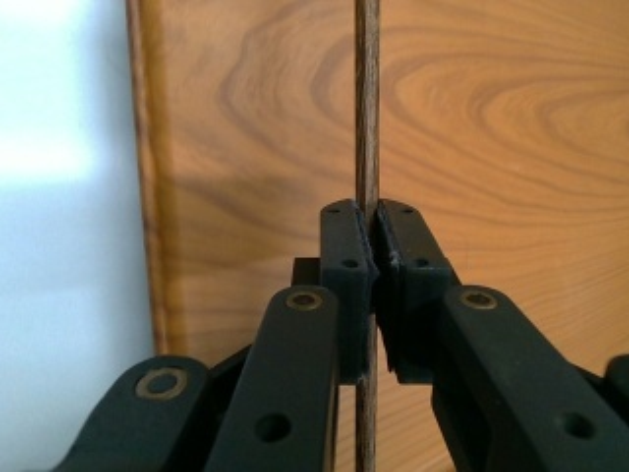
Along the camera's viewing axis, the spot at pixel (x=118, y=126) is 108 mm out.
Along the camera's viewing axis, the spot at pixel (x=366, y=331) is 79 mm out.
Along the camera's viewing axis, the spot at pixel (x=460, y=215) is 164 mm out.
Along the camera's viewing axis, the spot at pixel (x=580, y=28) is 212 mm out.
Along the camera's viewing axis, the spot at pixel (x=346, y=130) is 139 mm out.
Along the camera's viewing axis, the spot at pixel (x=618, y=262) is 230 mm out.
